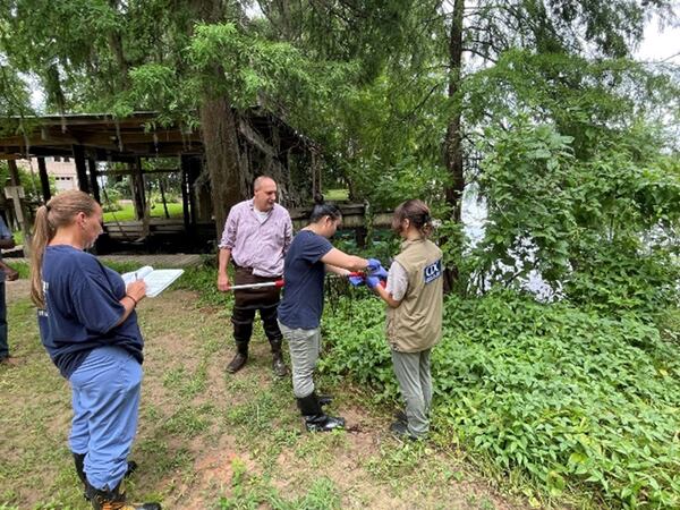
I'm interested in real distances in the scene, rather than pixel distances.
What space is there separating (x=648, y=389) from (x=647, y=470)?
988mm

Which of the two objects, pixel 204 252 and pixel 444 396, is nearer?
pixel 444 396

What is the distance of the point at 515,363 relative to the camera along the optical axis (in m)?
3.00

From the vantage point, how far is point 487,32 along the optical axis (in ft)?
18.2

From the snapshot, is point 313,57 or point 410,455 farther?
point 313,57

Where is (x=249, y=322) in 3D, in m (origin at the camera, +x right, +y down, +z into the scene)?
(-0.75, 0.56, 3.46)

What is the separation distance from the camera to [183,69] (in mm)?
4086

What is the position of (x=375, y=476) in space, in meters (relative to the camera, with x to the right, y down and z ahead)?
(0.20, 1.22, 2.31)

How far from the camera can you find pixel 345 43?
5.56 metres

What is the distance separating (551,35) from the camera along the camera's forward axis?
5195 millimetres

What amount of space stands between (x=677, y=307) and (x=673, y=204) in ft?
3.44

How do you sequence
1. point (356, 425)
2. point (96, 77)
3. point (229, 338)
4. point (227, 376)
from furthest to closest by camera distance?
point (96, 77), point (229, 338), point (227, 376), point (356, 425)

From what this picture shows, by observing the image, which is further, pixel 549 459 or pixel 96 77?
pixel 96 77

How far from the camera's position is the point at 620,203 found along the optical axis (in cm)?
411

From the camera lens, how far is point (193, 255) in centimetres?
912

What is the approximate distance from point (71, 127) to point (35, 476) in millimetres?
6952

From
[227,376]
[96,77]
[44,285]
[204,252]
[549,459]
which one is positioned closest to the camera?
[44,285]

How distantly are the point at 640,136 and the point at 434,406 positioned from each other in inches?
158

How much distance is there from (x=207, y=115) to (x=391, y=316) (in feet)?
14.1

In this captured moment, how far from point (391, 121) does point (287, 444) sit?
4.89m

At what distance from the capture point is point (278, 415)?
9.40 ft

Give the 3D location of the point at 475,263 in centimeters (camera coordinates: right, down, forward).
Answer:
(137, 9, 423)

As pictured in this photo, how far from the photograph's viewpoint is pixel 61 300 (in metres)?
1.79
